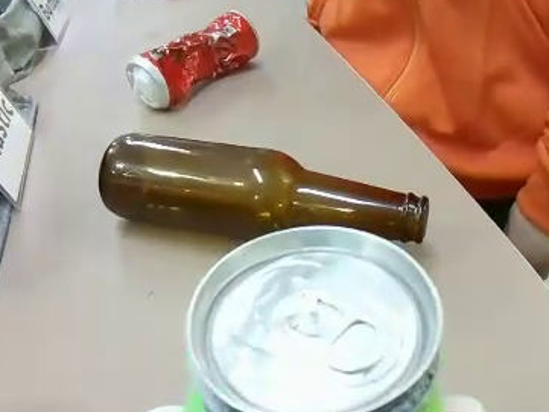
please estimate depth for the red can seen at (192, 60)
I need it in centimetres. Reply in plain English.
Seen from the camera, the red can seen at (192, 60) lies at a depth of 46.2 cm.
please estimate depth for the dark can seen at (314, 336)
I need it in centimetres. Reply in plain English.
Seen from the camera, the dark can seen at (314, 336) lies at a depth of 10.4 cm.
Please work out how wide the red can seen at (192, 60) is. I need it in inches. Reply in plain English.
The breadth of the red can seen at (192, 60) is about 1.9 in.
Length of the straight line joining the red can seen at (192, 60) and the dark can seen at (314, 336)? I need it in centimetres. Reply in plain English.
The red can seen at (192, 60) and the dark can seen at (314, 336) sit about 40.4 cm from each other.
